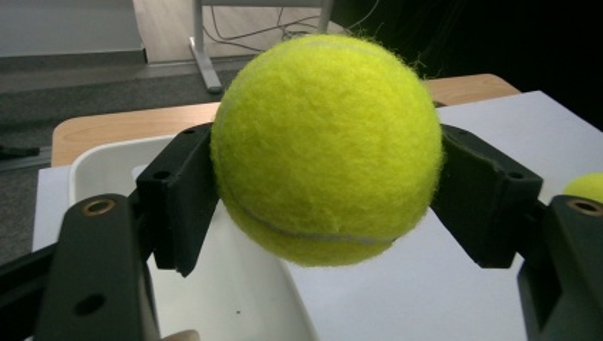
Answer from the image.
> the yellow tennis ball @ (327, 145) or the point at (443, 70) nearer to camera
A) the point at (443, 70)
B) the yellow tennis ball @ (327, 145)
B) the yellow tennis ball @ (327, 145)
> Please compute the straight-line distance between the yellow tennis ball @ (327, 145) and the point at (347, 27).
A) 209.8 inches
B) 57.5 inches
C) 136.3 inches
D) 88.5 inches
D) 88.5 inches
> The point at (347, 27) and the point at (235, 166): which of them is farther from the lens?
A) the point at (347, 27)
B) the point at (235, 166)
A) the point at (347, 27)
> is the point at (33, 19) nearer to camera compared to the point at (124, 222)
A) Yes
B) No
B) No
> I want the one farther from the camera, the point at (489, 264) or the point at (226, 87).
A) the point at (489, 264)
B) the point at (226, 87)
B) the point at (226, 87)
